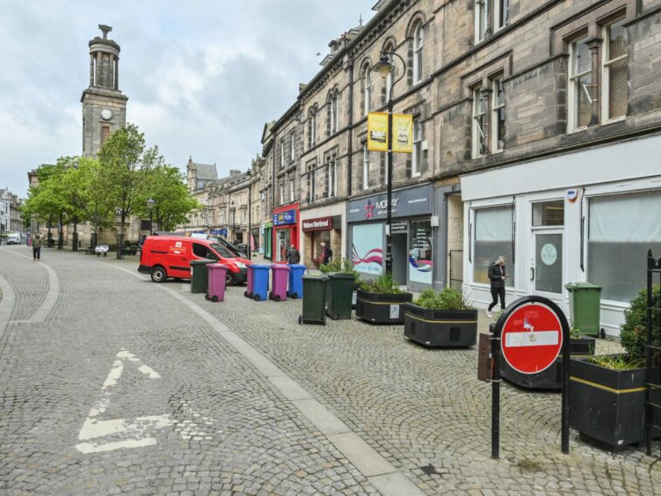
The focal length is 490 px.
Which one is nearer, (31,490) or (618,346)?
(31,490)

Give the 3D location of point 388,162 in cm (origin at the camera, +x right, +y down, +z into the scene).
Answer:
(163, -240, 1384)

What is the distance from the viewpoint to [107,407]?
507 cm

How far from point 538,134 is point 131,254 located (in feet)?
136

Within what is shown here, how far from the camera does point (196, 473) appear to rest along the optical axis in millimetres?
3702

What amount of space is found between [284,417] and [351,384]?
1.45m

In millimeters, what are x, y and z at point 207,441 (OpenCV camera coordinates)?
(-1060, 1675, 4272)

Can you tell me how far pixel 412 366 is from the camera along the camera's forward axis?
7.31 m

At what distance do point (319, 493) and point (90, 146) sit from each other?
7344 centimetres

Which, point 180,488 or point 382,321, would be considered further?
point 382,321

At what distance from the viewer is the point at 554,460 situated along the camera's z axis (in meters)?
4.13

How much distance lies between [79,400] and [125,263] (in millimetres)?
28246

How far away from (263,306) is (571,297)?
7.52 meters

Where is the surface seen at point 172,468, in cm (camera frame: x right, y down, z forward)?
(-121, 168, 377)

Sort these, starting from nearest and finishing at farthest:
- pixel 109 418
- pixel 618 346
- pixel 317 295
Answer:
pixel 109 418
pixel 618 346
pixel 317 295

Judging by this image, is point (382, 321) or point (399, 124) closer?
point (382, 321)

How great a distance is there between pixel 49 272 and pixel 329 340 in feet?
56.0

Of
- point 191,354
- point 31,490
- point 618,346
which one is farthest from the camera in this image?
point 618,346

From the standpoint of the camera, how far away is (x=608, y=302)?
34.5 ft

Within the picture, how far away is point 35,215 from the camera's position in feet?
210

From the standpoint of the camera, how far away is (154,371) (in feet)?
21.2

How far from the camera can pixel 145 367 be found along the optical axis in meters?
6.66

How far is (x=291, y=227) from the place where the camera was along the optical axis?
35.4 meters
